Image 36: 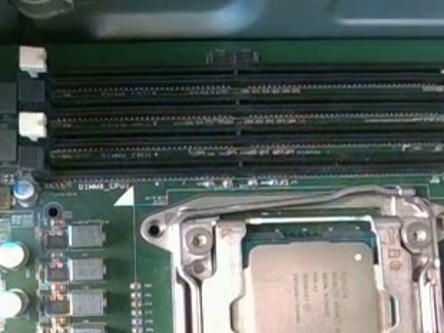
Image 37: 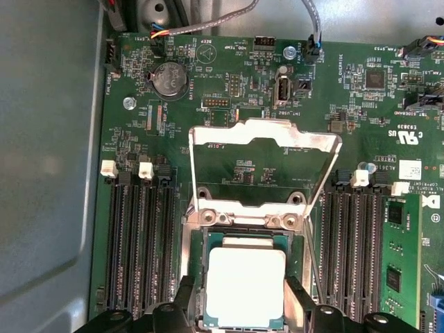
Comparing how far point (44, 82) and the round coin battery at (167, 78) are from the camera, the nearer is point (44, 82).
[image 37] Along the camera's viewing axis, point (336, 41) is 165 mm out.
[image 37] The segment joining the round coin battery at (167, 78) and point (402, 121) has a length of 141 mm.
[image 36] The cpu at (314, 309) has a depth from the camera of 172 mm.
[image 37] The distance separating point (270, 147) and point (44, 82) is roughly 117 mm.
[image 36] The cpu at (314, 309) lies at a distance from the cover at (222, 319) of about 28 mm.
